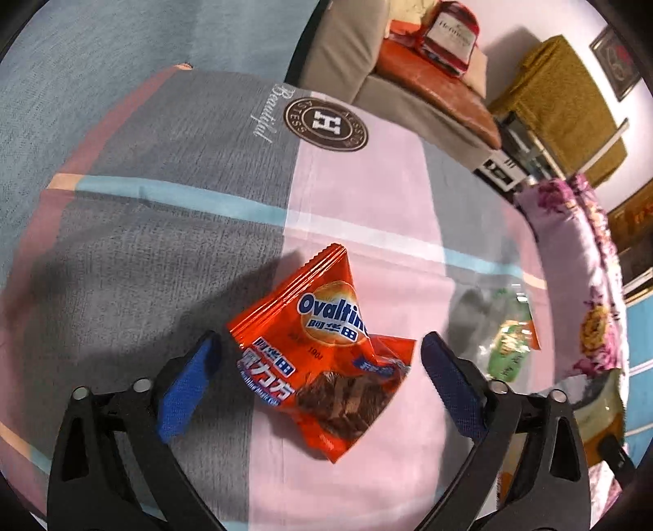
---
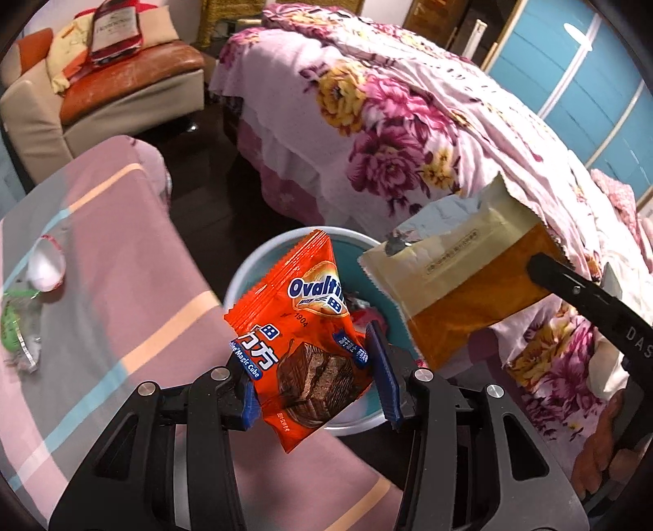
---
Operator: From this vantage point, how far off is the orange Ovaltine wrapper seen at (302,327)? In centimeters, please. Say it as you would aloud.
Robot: Nine centimetres.
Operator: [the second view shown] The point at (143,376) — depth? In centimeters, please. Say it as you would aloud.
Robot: Fourteen centimetres.
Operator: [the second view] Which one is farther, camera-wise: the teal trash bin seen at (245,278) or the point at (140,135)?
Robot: The point at (140,135).
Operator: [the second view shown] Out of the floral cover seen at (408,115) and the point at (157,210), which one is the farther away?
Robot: The floral cover seen at (408,115).
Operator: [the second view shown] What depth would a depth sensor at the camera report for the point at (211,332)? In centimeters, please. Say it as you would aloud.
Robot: Seventeen centimetres.
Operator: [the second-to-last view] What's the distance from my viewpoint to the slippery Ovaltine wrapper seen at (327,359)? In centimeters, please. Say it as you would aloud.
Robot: Ten centimetres.
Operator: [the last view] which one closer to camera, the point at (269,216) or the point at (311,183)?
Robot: The point at (311,183).
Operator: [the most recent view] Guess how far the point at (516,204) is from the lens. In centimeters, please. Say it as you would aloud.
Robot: Twelve centimetres.
